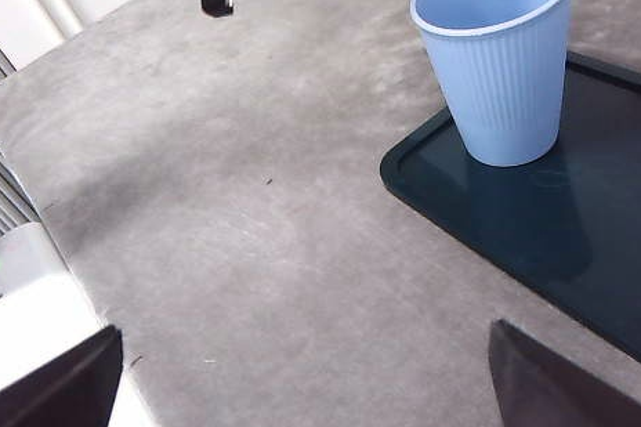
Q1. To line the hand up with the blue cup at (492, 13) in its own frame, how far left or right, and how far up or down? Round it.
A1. Right: 11 cm; up: 4 cm

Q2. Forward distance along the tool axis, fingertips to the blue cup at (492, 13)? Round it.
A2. 28 cm

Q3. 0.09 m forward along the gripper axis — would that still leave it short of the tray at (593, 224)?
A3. Yes

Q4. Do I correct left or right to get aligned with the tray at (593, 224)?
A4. Right

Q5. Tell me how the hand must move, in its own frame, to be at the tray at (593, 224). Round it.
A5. Right: 15 cm; down: 6 cm; forward: 20 cm

